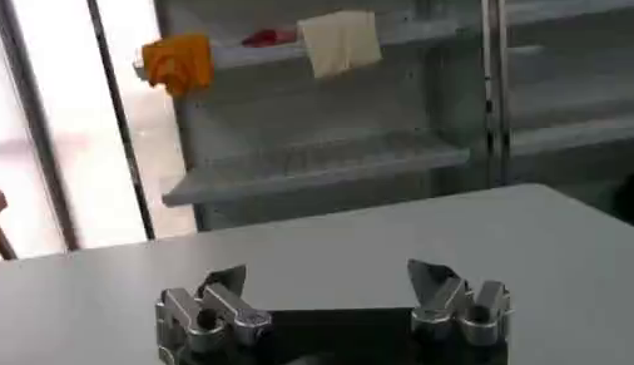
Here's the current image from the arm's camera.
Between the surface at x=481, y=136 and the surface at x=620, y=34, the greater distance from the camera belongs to the surface at x=620, y=34.
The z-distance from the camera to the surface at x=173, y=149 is 1.744 metres.
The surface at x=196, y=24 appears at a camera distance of 1.480 metres.
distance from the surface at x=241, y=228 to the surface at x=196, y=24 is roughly 1.083 metres
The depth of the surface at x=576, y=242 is 0.461 metres.
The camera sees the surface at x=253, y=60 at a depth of 1.142 metres.
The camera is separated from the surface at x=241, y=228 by 0.660 metres.
